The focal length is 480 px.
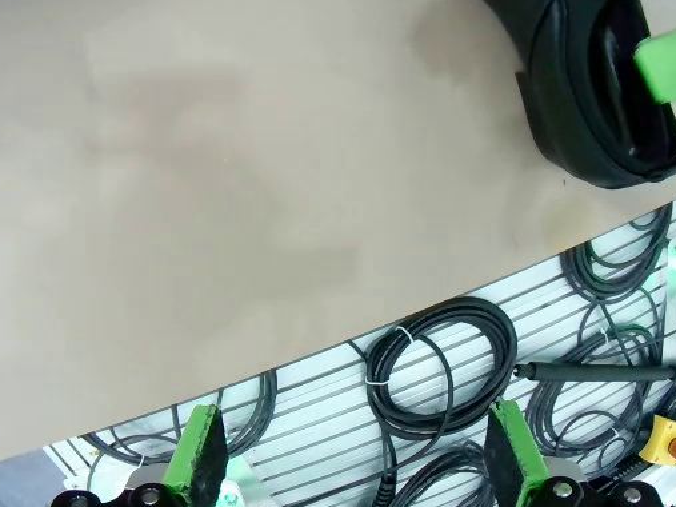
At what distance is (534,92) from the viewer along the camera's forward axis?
240 mm

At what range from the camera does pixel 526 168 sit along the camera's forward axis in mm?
301

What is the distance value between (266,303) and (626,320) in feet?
1.665

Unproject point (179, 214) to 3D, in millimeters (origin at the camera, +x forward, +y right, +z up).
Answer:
(271, -92, 24)

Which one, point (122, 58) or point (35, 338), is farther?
point (35, 338)

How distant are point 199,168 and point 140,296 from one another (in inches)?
3.51

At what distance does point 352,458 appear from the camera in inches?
21.52

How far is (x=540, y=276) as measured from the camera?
51.2cm

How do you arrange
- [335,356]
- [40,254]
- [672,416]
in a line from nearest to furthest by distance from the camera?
1. [40,254]
2. [335,356]
3. [672,416]

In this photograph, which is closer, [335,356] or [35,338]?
[35,338]

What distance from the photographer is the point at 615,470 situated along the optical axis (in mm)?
659

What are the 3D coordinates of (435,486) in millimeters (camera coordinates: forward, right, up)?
(589, 132, -313)

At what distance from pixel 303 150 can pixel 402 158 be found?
59 millimetres

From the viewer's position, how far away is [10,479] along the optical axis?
1276 mm

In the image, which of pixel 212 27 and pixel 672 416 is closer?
pixel 212 27

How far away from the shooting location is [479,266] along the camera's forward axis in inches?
12.59

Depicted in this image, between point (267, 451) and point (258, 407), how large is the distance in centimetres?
7.6

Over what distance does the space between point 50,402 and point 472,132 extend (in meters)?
0.345

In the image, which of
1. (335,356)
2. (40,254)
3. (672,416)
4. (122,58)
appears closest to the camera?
(122,58)

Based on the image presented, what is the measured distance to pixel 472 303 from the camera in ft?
1.622

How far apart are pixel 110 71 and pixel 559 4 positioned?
23.2 cm

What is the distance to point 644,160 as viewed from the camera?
21.2 cm

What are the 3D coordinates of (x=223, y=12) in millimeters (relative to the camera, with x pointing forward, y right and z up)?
(236, -62, 132)
